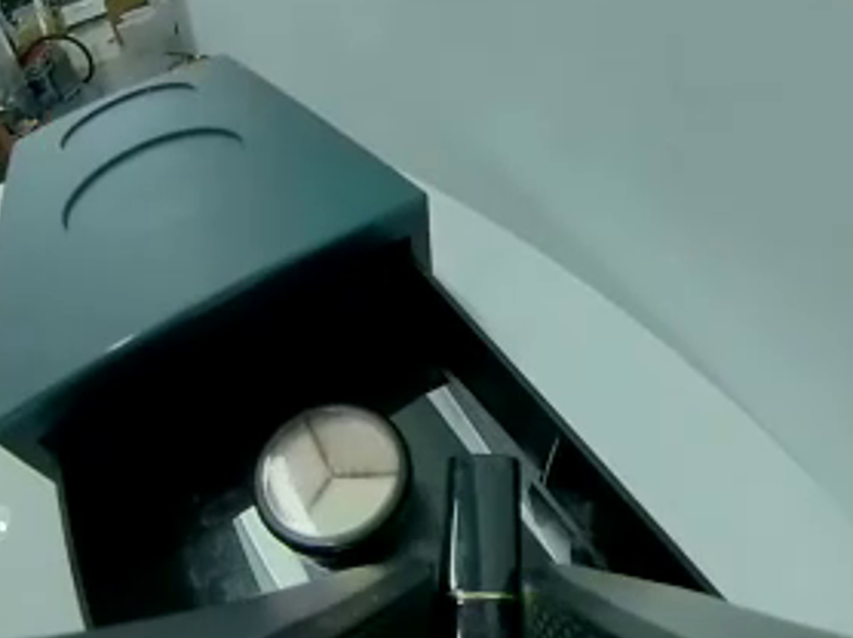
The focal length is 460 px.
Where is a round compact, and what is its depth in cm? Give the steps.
Location: (329, 473)
Edges: (286, 545), (375, 412)
Size in pixels = √((375 - 286)² + (545 - 412)²) = 160 px
True size ≈ 4.9 cm
Depth = focal length × true size / size in pixels = 460 × 4.9 / 160 = 14.1 cm
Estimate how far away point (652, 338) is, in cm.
20.4
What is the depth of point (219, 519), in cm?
13.8
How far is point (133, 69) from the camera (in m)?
2.747
